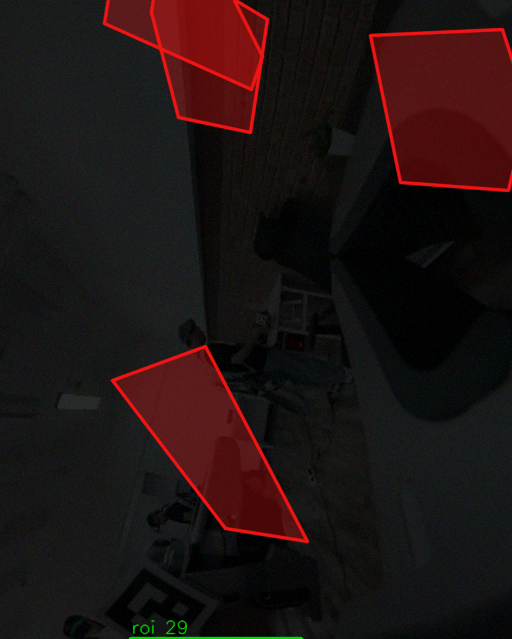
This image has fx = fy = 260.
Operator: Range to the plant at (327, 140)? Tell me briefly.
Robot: Somewhere near 0.76 m.
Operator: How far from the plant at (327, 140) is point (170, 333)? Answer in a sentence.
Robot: That's roughly 3.99 m.
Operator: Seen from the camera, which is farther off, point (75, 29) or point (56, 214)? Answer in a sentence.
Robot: My answer is point (56, 214).
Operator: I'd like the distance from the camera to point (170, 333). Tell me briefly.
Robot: Around 4.25 m.
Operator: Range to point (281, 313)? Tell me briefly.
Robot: Approximately 2.36 m.
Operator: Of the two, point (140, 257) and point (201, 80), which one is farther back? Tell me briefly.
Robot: Probably point (140, 257).
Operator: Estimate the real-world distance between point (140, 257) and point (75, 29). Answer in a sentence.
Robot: That's roughly 1.66 m.
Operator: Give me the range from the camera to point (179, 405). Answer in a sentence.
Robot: It's about 4.44 m away.
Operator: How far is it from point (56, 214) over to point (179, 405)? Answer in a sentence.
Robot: It's about 3.78 m.
